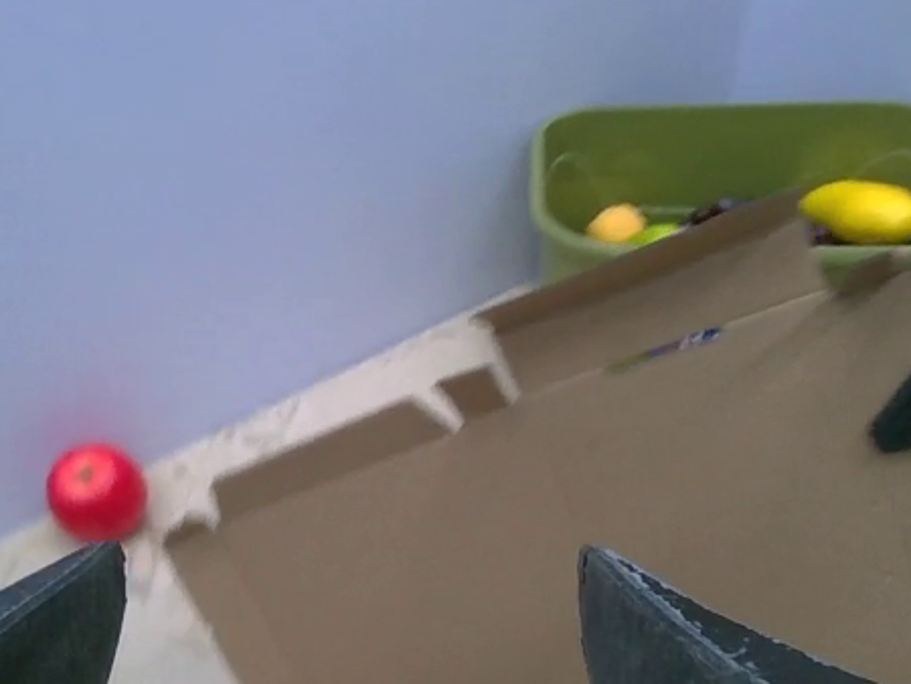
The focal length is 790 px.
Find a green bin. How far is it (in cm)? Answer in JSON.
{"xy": [669, 162], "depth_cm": 78.9}
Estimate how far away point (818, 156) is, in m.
0.769
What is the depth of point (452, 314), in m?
0.817
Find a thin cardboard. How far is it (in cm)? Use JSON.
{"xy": [381, 579], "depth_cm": 35.4}
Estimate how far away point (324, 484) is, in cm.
34.1
